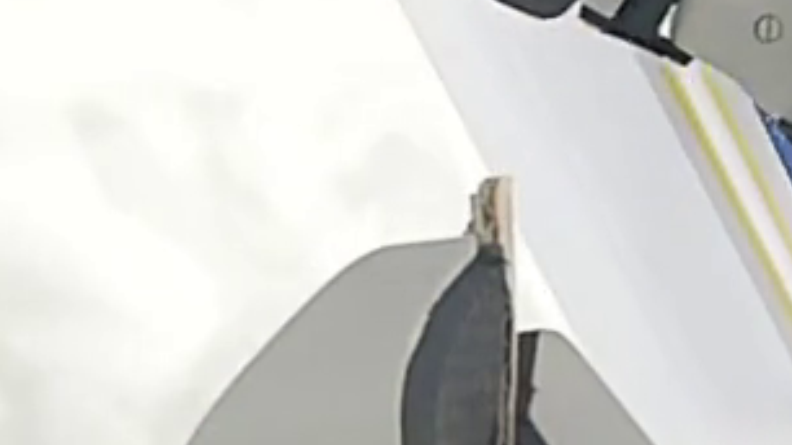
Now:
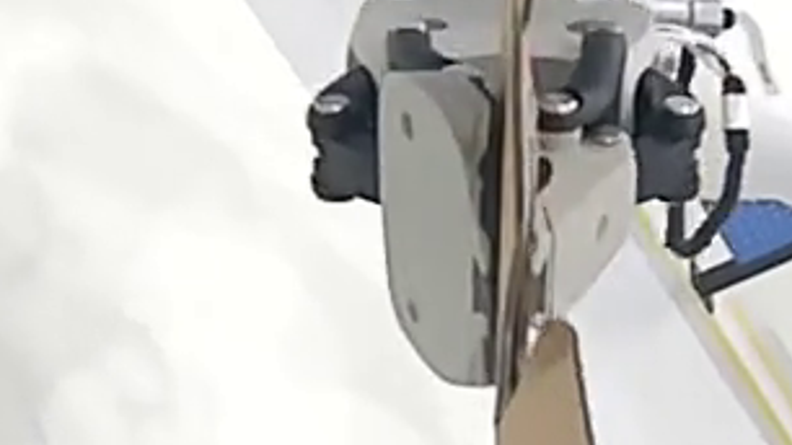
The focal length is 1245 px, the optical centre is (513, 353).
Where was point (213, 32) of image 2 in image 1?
[426, 143]
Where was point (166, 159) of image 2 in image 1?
hidden
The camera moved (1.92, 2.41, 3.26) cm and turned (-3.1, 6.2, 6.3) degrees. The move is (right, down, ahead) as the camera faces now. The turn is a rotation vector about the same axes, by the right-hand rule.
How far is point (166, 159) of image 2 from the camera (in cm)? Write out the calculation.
Match in image 1: hidden, so can't triangulate
Depth ~ 57.8 cm
